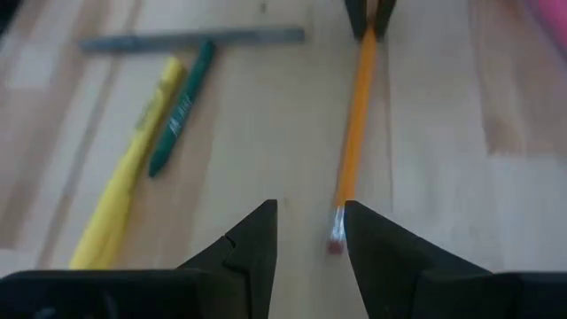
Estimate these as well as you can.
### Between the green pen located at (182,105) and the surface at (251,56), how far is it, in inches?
2.0 inches.

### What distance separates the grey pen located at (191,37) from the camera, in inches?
7.2 inches.

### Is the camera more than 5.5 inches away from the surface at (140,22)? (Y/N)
Y.

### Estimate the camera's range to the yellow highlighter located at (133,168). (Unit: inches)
6.0 inches.

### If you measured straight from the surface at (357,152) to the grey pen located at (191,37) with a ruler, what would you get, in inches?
5.0 inches.

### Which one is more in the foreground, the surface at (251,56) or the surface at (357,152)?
The surface at (357,152).

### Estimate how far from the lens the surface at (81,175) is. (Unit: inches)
6.4 inches.

